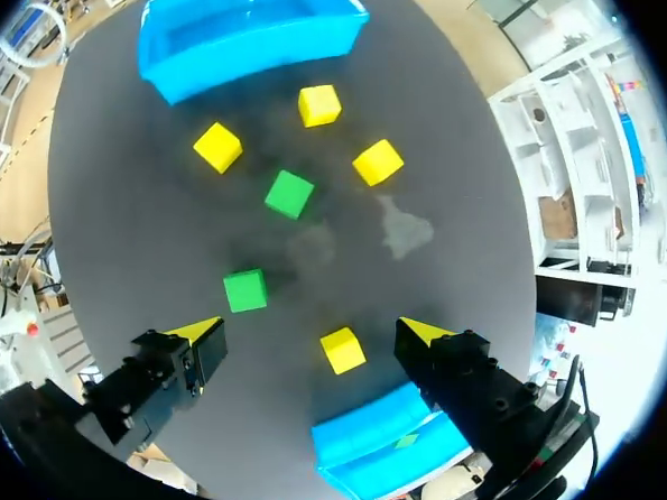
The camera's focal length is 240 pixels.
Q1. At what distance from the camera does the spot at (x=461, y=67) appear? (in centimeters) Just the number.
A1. 24.5

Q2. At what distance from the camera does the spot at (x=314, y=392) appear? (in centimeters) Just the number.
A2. 22.2

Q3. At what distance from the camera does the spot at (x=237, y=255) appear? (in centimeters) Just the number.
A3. 20.2

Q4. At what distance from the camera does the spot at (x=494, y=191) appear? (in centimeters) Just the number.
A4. 25.7

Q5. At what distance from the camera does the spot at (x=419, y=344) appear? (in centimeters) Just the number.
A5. 8.5

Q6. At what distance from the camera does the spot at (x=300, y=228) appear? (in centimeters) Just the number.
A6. 21.2

